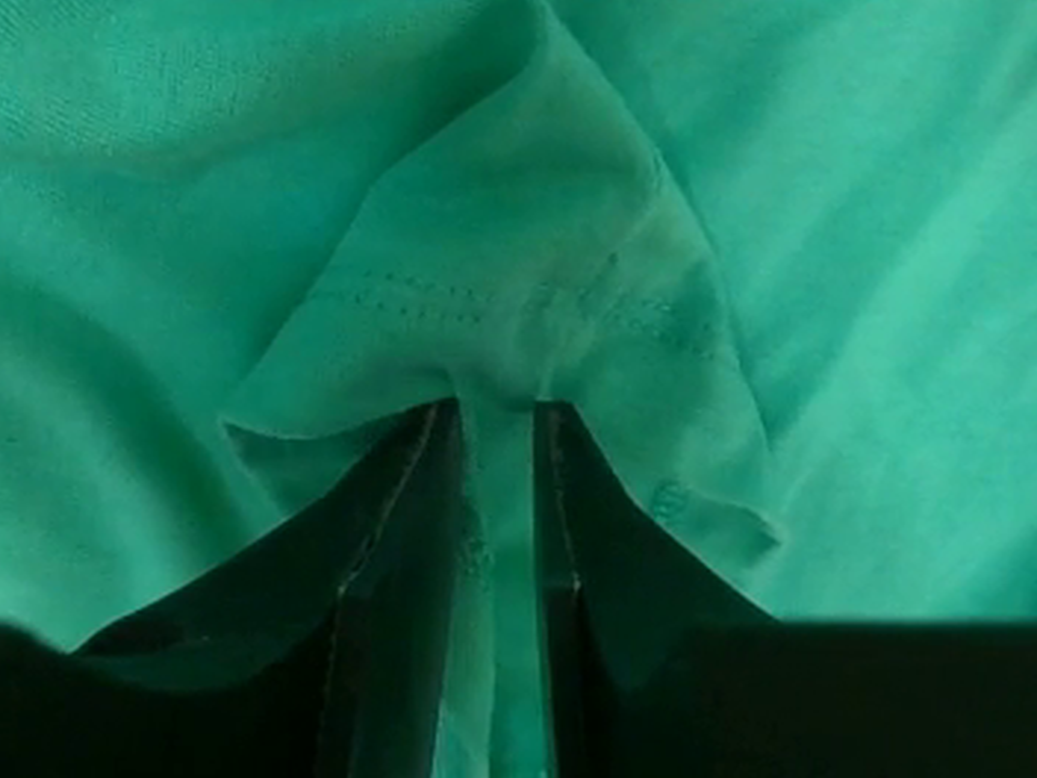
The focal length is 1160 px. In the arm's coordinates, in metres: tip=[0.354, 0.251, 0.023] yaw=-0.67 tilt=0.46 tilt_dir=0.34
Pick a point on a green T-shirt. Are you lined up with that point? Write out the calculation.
Green T-shirt: at (844, 33)
Spot straight below the gripper: (493, 426)
Error right in the image ~ 0.046 m
Error up in the image ~ 0.047 m
Image right, in the arm's axes = (cos(yaw), sin(yaw)) = (cos(-0.67), sin(-0.67)) = (0.784, -0.621)
Image up, in the arm's axes = (-sin(yaw), cos(yaw)) = (0.621, 0.784)
Move = error right * image right + error up * image up = 0.046 * (0.784, -0.621) + 0.047 * (0.621, 0.784) = (0.065, 0.008) m
New position = tip + move = (0.354, 0.251) + (0.065, 0.008) = (0.419, 0.259) m
Distance to move = sqrt(0.065**2 + 0.008**2) = 0.065 m
Lined up (within 0.02 m)? 0.065 >= 0.02, so no
